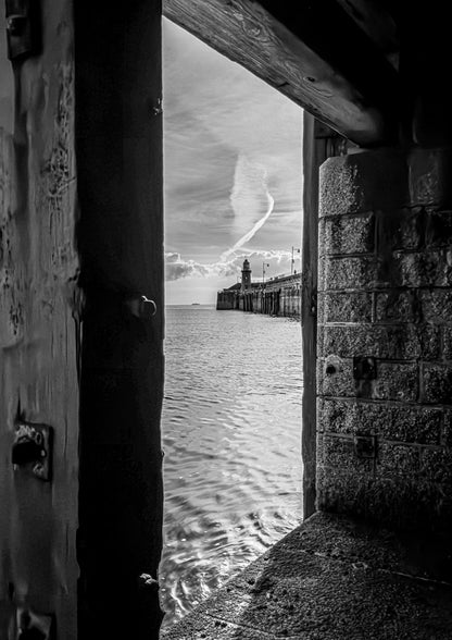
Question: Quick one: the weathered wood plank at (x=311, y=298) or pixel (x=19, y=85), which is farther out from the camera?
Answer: Looks like the weathered wood plank at (x=311, y=298).

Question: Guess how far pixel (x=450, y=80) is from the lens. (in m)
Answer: 3.47 metres or so.

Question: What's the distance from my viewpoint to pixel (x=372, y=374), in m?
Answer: Estimated at 3.57 metres.

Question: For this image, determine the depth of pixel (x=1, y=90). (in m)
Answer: 2.47 metres, roughly.

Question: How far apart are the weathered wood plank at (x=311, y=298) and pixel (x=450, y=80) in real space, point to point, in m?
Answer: That's roughly 1.24 metres.

